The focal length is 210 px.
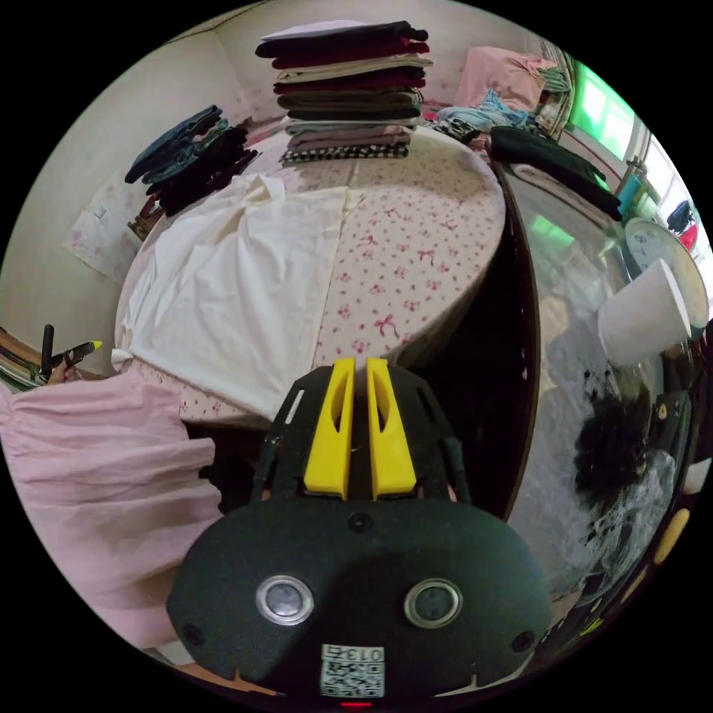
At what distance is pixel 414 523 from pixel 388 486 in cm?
1.6

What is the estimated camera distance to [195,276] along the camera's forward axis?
300mm

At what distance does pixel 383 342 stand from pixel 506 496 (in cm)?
21.0

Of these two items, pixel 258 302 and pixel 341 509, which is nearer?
pixel 341 509

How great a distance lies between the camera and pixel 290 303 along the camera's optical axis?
0.801ft

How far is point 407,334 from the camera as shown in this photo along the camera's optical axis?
0.706 ft

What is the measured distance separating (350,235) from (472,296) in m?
0.187

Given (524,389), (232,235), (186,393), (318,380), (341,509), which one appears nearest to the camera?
(341,509)

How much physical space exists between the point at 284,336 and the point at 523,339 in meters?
0.285

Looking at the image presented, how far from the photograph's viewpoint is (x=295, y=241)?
0.277 metres

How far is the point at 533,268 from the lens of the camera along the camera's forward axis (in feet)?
0.631

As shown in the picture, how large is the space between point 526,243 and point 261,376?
1.305ft

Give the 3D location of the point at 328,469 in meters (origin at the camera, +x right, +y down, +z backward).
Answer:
(-0.010, 0.035, -0.062)

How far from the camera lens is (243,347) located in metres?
0.237

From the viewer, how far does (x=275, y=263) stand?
0.269 meters

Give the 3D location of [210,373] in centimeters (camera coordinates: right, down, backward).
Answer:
(-19.6, 1.6, -23.6)

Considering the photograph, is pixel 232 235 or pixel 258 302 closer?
pixel 258 302

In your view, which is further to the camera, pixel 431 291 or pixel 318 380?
pixel 431 291

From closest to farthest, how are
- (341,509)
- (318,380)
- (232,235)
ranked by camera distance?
(341,509)
(318,380)
(232,235)

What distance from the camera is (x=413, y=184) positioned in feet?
0.949

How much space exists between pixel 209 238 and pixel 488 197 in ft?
1.846

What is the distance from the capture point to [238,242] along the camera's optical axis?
0.996 feet

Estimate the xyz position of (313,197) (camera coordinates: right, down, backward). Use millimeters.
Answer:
(-83, -302, -309)
